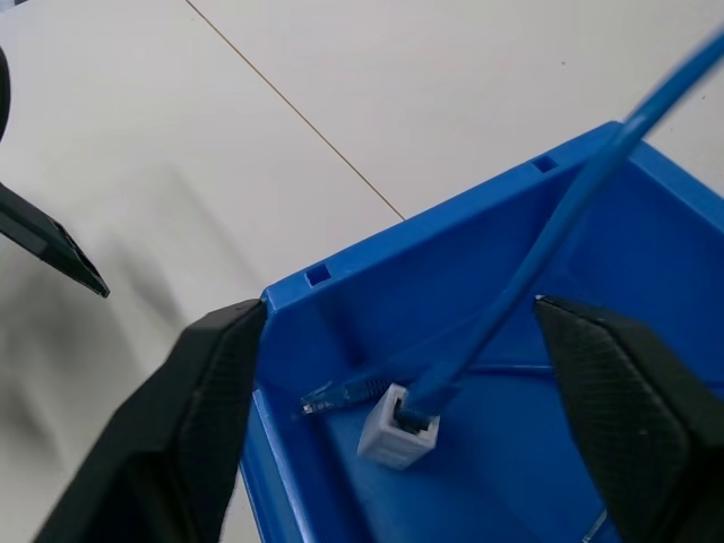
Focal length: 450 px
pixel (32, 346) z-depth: 256 mm
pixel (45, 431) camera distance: 231 mm
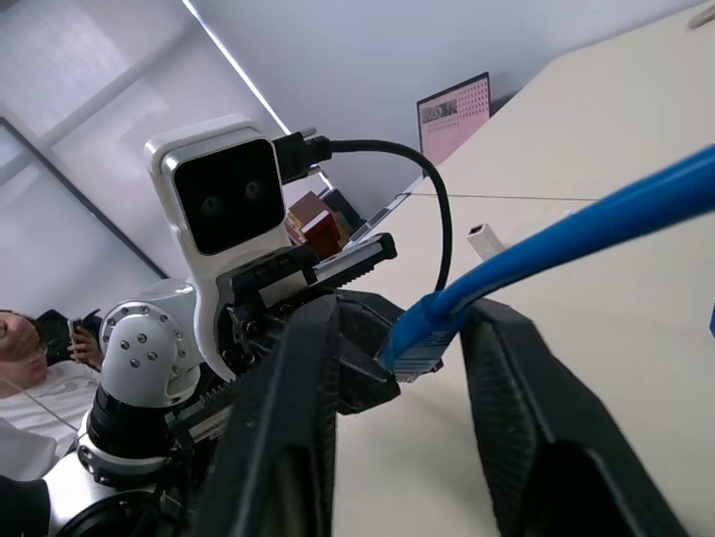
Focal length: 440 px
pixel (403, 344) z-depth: 95 mm
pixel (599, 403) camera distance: 62 mm
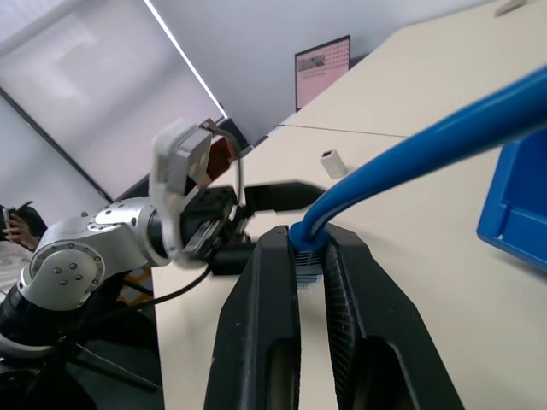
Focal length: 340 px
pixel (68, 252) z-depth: 247 mm
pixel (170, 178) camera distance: 219 mm
